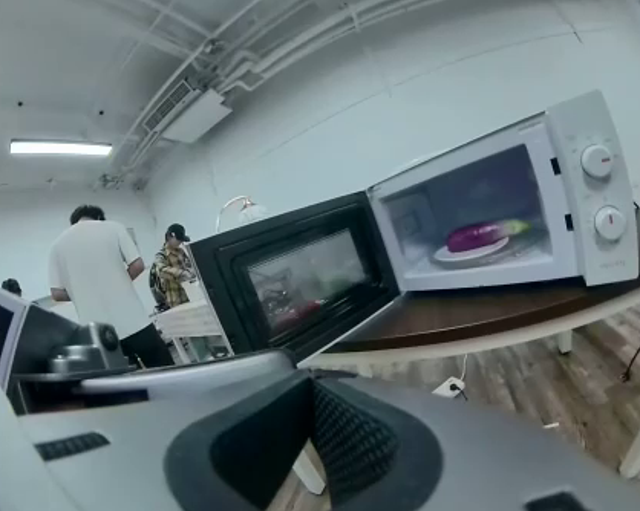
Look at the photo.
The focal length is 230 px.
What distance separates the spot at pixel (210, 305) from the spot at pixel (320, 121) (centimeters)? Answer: 268.1 cm
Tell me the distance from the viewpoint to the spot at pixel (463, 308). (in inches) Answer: 13.9 in
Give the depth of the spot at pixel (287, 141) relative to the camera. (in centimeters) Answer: 264.8 cm
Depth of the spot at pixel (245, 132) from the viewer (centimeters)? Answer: 281.5 cm
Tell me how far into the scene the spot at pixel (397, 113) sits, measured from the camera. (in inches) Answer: 83.9 in
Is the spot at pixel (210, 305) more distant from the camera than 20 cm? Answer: Yep
